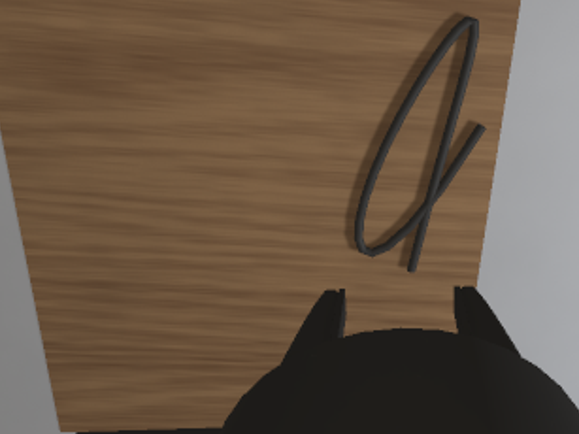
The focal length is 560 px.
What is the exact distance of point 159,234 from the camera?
0.33 meters

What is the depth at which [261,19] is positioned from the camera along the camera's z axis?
0.27m

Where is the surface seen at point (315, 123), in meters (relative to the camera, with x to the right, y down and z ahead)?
(0.015, -0.048, 0.287)

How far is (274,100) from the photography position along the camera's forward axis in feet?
0.94

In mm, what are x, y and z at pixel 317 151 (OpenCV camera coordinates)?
(16, -34, 293)

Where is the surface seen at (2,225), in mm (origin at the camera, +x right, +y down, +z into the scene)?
(-149, 3, 337)

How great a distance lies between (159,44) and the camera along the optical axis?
0.926ft

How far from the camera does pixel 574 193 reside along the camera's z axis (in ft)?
0.92

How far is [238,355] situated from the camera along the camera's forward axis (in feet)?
1.17

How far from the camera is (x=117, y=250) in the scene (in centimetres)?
33.4

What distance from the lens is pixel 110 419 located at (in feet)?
1.27

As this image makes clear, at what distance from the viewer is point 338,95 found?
0.28 meters
